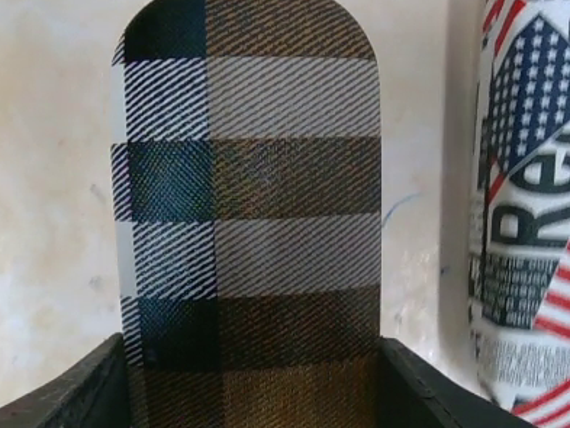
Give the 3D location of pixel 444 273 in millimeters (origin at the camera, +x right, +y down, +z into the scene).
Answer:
(56, 21, 201)

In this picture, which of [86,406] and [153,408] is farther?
[153,408]

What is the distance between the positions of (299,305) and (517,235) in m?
0.079

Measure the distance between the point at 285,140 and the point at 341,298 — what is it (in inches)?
1.43

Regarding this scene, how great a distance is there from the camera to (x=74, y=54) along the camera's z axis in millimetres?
194

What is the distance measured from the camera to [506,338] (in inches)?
6.64

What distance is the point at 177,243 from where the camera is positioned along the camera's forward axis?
0.387 feet

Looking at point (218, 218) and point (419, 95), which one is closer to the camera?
point (218, 218)

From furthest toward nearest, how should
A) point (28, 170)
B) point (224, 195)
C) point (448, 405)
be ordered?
1. point (28, 170)
2. point (224, 195)
3. point (448, 405)

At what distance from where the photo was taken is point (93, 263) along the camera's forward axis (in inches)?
7.72

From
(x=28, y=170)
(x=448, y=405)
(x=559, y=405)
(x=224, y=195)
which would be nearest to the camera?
(x=448, y=405)

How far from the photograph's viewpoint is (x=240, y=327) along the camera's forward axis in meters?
0.120

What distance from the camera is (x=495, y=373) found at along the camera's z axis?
17.2cm

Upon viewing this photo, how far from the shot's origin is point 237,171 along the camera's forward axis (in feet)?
0.384

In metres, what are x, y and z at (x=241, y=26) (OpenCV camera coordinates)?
(-0.009, -0.038, 0.119)

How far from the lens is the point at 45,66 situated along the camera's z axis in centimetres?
19.4

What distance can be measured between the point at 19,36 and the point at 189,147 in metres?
0.113

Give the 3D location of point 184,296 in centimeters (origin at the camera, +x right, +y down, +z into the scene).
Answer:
(-2.1, 1.8, 11.9)

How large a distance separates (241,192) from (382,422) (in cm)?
6.8

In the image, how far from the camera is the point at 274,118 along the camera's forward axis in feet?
0.387

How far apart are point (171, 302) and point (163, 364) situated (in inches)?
0.58

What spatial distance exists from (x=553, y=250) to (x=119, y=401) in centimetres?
12.4

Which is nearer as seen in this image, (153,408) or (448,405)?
(448,405)
